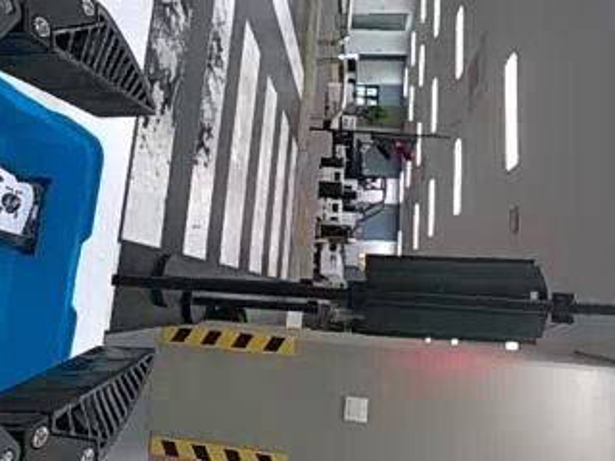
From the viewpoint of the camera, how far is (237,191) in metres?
3.820

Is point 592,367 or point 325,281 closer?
point 592,367

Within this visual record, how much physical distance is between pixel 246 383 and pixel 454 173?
5838mm

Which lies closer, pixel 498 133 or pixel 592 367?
pixel 592 367

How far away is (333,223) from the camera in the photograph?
32.744 ft

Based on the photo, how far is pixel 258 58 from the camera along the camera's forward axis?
13.950 ft

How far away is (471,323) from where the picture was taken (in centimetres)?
169.0

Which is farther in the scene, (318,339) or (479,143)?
(479,143)

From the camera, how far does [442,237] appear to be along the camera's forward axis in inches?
309.60

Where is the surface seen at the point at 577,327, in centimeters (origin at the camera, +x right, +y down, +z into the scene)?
(191.9, 69.1, 295.3)

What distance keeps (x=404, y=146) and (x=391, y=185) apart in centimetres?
287.1

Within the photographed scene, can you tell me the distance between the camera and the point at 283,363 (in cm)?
237.4

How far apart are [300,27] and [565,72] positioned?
14.697 feet

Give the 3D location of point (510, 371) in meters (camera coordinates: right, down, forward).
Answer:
(1.084, 0.757, 2.226)

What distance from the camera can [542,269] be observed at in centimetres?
357.9

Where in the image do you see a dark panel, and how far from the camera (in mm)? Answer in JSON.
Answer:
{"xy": [450, 298], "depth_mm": 1621}

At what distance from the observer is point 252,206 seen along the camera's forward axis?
4361 millimetres

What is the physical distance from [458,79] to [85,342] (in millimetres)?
7835
